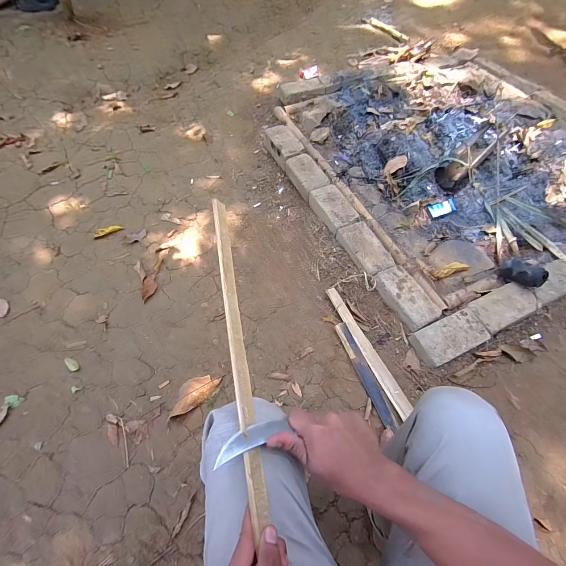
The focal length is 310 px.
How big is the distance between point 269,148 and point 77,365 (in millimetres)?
1112

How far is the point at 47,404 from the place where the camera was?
83.5 centimetres

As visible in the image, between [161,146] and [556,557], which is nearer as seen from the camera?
[556,557]

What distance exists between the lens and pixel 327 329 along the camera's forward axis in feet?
3.05

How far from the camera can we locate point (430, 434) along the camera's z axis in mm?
381

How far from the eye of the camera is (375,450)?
1.147ft

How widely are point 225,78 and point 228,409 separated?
6.503 feet

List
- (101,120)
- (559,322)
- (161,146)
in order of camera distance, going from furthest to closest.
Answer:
(101,120), (161,146), (559,322)

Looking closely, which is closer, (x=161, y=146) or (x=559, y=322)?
(x=559, y=322)

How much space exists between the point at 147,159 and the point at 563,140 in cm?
190.3

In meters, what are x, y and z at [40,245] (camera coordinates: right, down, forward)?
(-0.907, -0.135, 1.166)

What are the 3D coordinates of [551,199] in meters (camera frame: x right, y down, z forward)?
(1.149, -0.353, 1.313)

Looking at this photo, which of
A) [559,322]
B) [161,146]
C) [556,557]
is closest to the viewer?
[556,557]

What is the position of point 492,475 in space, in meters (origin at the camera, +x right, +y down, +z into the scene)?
(0.243, 0.224, 0.340)

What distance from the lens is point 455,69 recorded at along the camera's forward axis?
5.770 ft

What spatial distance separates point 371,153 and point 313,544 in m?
1.48

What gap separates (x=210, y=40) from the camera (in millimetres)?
2175

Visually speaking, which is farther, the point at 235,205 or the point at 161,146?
the point at 161,146

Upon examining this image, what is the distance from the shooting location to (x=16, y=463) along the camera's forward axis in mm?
761

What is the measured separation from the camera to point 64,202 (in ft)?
4.21

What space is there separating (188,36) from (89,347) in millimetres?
2210

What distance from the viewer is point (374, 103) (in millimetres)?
1597

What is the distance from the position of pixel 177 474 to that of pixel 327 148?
134.1cm
